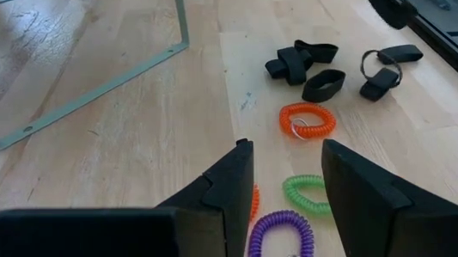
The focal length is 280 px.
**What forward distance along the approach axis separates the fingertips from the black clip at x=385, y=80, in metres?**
Around 0.214 m.

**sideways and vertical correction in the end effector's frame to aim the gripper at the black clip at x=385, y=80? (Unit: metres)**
Right 0.134 m and down 0.031 m.

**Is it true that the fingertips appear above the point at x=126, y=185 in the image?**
Yes.

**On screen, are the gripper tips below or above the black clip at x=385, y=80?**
Below.

